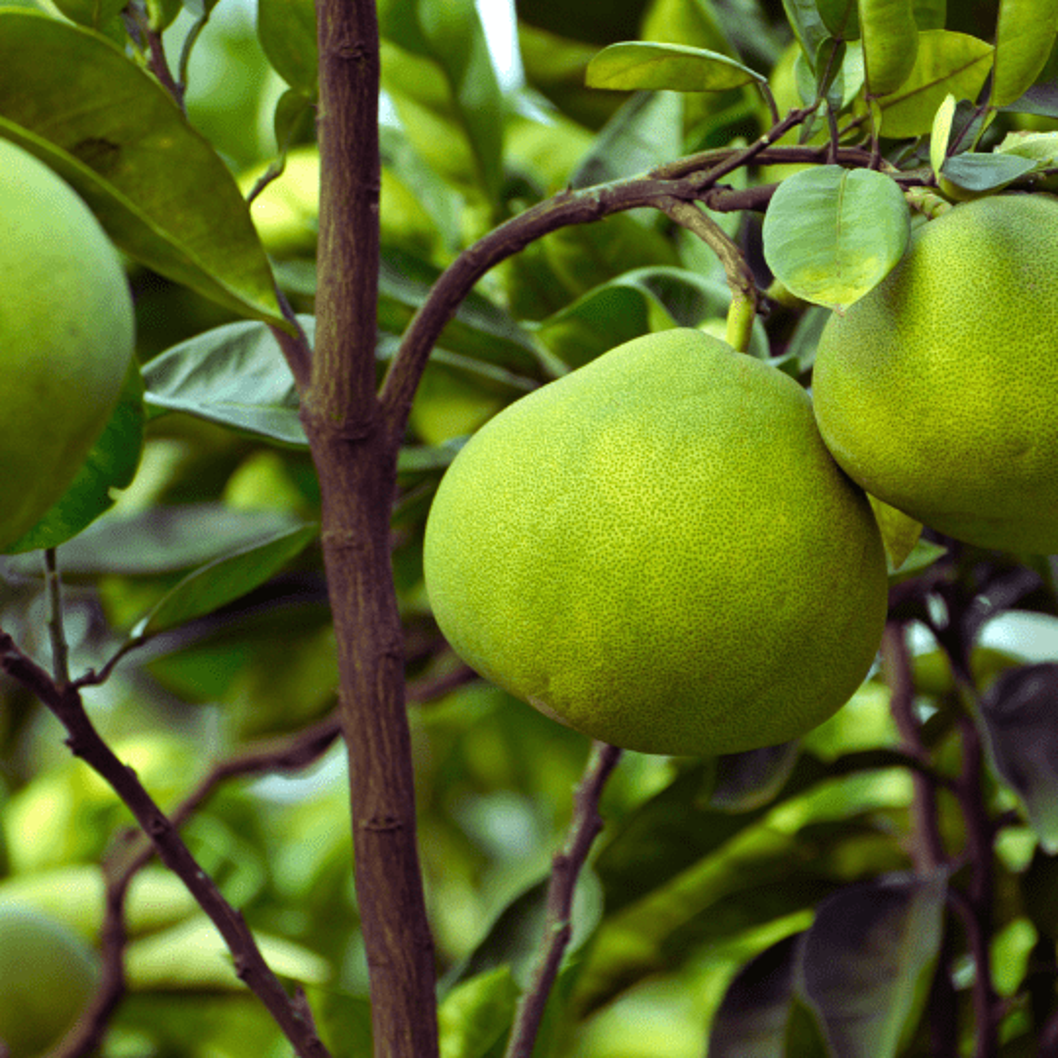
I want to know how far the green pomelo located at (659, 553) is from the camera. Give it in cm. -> 50.3 cm
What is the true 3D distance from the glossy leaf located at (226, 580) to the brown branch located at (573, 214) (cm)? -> 21.7 cm
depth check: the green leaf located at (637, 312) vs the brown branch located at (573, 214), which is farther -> the green leaf
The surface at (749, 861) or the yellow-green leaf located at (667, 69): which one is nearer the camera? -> the yellow-green leaf located at (667, 69)
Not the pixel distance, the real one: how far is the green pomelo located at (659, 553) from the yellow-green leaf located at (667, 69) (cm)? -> 15.5 cm
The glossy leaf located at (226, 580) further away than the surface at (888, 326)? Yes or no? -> yes
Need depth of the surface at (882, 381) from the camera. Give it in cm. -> 50.5 cm
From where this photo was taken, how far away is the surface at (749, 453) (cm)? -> 51.5 cm
